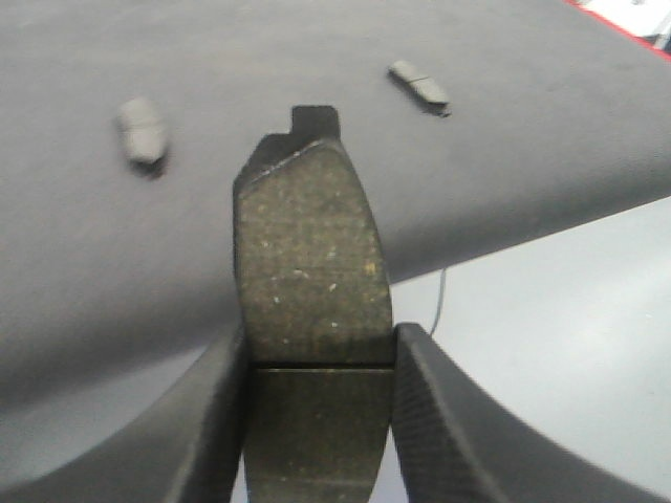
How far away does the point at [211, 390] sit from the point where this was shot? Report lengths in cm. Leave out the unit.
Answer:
8.6
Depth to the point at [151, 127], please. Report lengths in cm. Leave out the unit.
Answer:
49.6
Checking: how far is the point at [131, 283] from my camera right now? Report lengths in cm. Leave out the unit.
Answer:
38.8
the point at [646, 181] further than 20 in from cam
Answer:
yes
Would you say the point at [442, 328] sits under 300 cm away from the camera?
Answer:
yes
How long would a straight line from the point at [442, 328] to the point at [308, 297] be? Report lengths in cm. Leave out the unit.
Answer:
136.1
